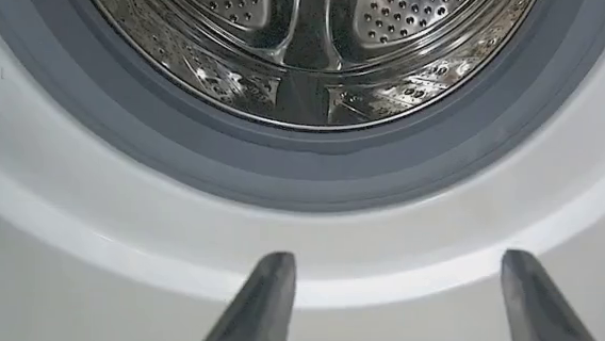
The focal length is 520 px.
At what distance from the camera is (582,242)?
34.5 centimetres

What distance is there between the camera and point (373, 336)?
423mm

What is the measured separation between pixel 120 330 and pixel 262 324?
373 millimetres

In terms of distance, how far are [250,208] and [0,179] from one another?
15.0cm

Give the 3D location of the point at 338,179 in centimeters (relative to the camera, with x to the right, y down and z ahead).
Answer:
(2.3, 0.7, 35.9)

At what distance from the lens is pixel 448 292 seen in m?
0.383

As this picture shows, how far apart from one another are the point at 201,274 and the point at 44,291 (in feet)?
0.353

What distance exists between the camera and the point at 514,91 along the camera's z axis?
31.7cm

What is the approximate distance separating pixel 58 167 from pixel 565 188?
33.2 centimetres

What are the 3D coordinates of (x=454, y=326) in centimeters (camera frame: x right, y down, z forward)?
(12.3, 12.9, 41.0)

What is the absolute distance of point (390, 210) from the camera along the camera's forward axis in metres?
0.367

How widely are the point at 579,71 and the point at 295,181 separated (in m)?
0.191

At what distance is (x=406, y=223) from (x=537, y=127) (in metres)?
0.114

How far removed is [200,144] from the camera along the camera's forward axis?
14.39 inches

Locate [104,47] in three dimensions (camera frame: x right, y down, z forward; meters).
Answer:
(-0.121, -0.075, 0.367)

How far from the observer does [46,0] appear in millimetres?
316

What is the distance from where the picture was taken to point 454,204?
0.359m

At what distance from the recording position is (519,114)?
1.018 feet
